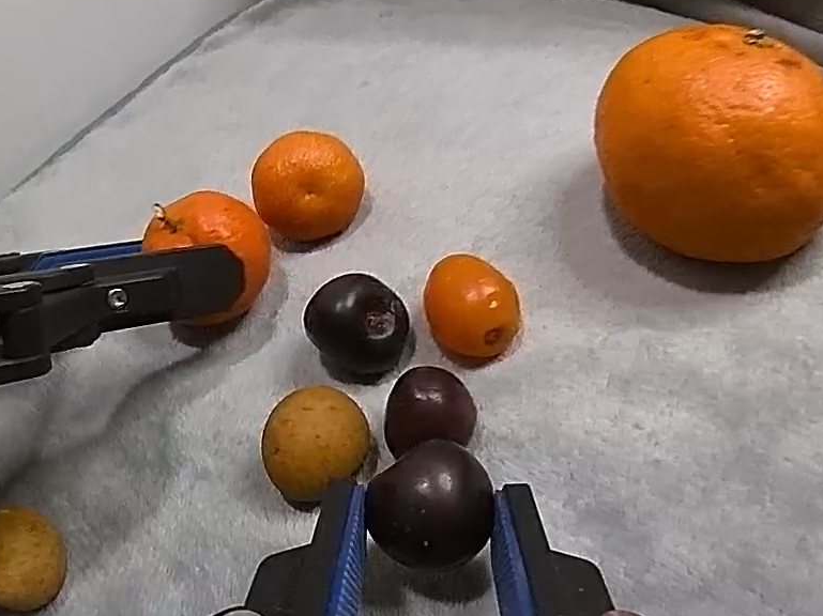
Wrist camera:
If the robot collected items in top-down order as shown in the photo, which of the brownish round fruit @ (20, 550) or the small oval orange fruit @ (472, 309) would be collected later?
the brownish round fruit
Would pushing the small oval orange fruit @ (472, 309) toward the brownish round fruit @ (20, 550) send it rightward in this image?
no
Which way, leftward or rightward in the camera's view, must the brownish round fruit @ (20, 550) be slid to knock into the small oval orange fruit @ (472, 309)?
rightward
